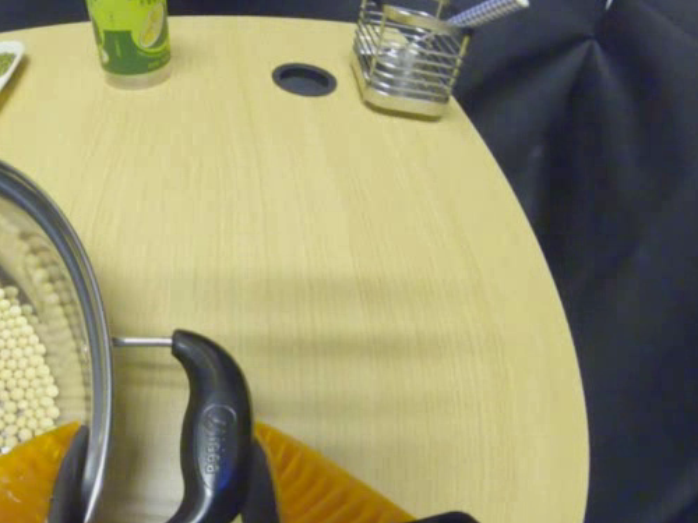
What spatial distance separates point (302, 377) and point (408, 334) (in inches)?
2.58

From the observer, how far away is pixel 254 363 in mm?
209

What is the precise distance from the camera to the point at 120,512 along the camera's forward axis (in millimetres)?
149

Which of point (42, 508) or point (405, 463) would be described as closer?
point (42, 508)

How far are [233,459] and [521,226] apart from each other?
278 mm

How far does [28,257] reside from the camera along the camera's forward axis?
150 mm

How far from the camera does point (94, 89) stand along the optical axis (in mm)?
306

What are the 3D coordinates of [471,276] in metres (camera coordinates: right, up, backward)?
(0.079, -0.011, -0.278)

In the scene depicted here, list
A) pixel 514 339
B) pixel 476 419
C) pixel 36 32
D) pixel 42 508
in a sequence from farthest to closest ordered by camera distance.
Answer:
pixel 36 32
pixel 514 339
pixel 476 419
pixel 42 508

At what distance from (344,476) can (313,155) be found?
9.86 inches

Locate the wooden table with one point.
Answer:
[372,232]

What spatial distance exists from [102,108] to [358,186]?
21.1 cm

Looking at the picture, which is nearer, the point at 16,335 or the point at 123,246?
the point at 16,335

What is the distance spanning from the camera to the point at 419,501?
0.189 meters

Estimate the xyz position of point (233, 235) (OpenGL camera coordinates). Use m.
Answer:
(-0.066, 0.018, -0.252)

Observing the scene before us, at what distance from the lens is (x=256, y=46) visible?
15.58 inches

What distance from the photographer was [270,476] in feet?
0.348

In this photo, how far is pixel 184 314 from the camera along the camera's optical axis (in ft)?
0.706
